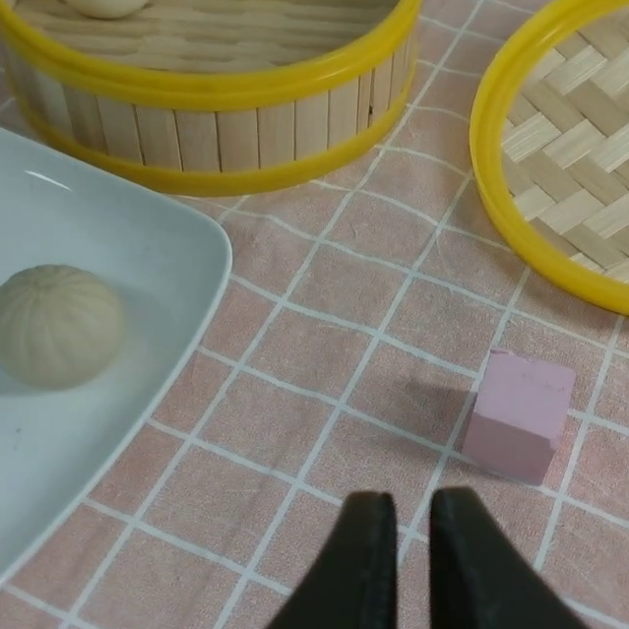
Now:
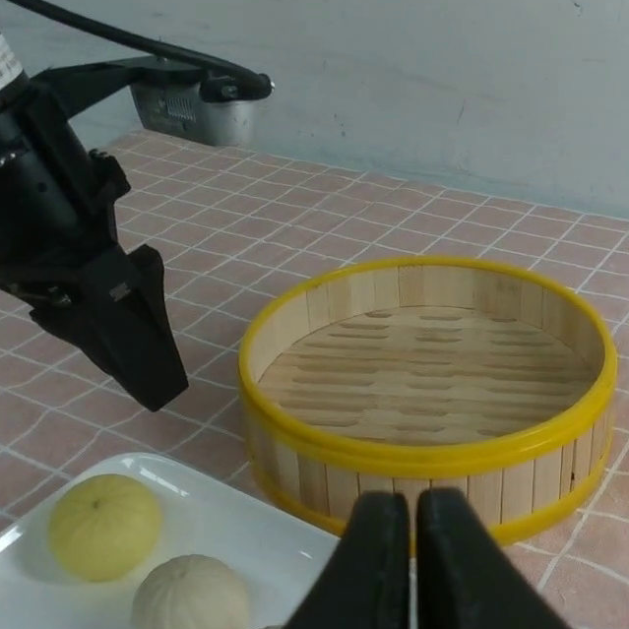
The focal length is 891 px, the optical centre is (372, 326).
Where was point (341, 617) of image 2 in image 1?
on the gripper
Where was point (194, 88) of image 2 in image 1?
moved
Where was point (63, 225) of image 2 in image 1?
moved
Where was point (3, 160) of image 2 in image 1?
moved
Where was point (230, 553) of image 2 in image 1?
out of view
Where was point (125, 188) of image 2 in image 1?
moved
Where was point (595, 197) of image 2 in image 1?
out of view
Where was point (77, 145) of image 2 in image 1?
moved
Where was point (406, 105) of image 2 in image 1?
out of view
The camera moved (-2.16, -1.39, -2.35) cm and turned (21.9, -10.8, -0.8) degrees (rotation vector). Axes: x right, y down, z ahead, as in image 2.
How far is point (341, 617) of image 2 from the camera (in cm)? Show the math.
Match in image 1: it moves with the camera, so can't triangulate
Depth by eye ≈ 8.3 cm
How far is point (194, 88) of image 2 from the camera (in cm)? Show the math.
Match in image 1: it moved, so can't triangulate
Depth by eye ≈ 37.7 cm
